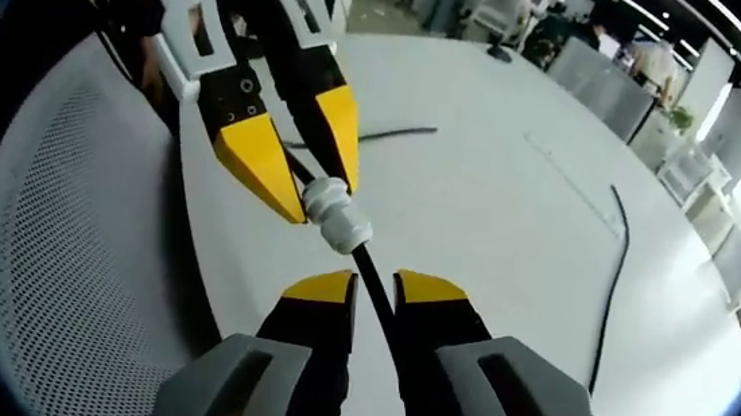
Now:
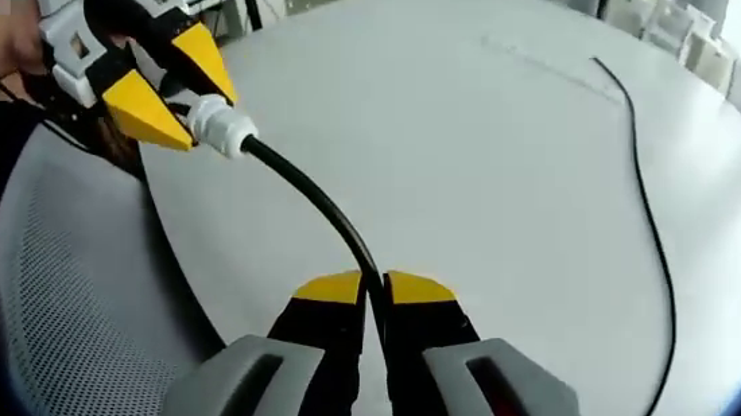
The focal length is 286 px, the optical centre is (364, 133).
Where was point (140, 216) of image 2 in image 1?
[162, 173]
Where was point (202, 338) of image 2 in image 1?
[196, 320]
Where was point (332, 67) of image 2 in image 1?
[391, 106]
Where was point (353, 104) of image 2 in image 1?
[403, 153]
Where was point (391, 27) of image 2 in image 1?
[451, 87]
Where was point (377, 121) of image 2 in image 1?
[420, 179]
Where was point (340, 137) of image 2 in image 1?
[383, 181]
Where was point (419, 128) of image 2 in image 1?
[453, 200]
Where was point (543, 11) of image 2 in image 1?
[583, 121]
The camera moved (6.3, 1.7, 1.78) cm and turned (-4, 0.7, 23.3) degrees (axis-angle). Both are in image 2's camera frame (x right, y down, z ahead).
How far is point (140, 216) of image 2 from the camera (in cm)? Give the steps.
Same point in image 1: (162, 173)
Lens distortion: too large to triangulate
Estimated depth: about 24.7 cm
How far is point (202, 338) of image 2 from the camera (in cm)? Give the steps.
Same point in image 1: (196, 320)
Lens distortion: too large to triangulate
Estimated depth: about 16.2 cm
